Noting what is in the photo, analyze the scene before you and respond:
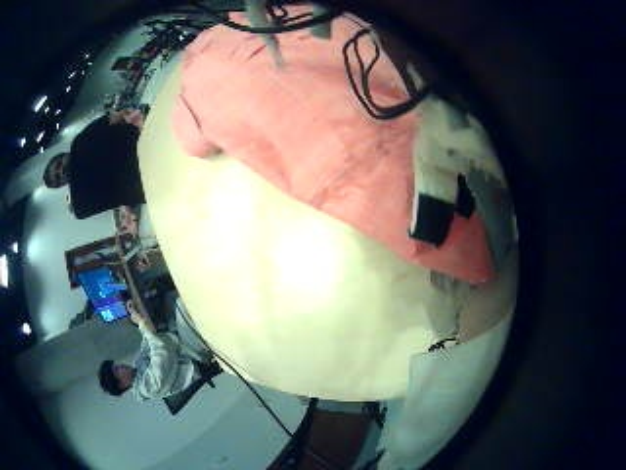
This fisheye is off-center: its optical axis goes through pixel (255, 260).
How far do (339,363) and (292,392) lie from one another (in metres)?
0.14

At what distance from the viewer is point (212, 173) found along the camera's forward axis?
0.15 metres

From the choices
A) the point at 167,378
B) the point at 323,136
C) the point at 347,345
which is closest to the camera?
the point at 323,136

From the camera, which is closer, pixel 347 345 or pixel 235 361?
pixel 347 345

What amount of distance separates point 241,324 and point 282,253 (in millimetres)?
134

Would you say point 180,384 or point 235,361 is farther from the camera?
point 180,384

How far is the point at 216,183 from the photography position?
0.16m

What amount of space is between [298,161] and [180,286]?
0.33 meters

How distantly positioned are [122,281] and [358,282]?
1457 millimetres

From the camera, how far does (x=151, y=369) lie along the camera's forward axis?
0.63m

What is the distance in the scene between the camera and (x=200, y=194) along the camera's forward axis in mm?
178

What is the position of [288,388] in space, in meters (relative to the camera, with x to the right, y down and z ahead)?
(0.056, 0.220, 0.196)

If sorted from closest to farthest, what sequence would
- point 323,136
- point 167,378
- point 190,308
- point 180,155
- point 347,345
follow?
point 323,136
point 347,345
point 180,155
point 190,308
point 167,378

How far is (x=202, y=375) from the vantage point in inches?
31.56

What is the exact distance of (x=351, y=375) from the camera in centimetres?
12.2

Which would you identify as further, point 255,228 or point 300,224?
point 255,228

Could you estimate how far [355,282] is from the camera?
0.335ft

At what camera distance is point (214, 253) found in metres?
0.20

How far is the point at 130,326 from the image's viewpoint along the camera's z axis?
157.0 centimetres

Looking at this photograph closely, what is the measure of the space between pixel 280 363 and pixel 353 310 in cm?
14.0

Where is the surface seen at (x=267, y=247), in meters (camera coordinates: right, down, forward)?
(0.011, -0.013, 0.142)

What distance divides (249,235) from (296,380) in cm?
22.1

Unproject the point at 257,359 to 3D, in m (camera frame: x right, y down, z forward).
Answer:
(0.002, 0.166, 0.217)
